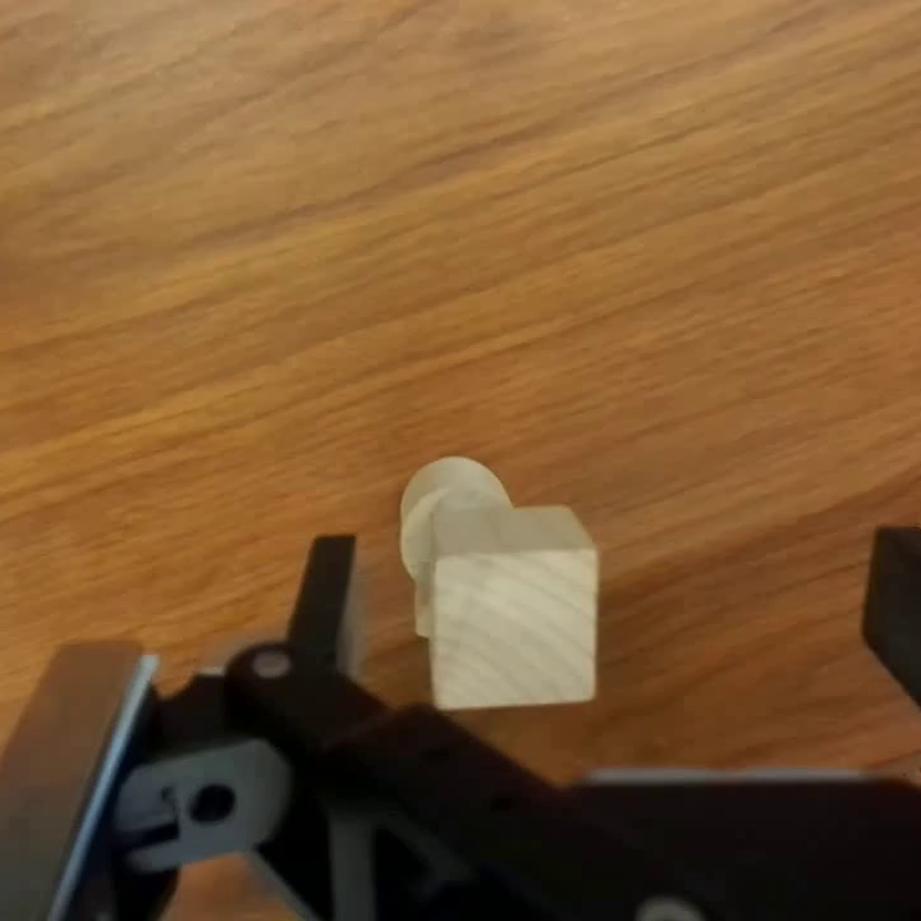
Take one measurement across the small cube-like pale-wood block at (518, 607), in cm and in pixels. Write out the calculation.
Actual size ≈ 3.2 cm
Edge pixels: (431, 607), (595, 607)
Apparent size = 595 − 431 = 164 px
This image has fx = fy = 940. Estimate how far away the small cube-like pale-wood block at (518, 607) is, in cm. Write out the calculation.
Depth = focal length × actual size ÷ apparent size = 940 × 3.2 ÷ 164 = 18.3 cm
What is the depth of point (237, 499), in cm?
24.6
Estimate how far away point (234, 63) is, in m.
0.222
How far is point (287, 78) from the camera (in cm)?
22.3
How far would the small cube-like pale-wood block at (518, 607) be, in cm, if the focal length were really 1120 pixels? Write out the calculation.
Depth = focal length × actual size ÷ apparent size = 1120 × 3.2 ÷ 164 = 21.9 cm
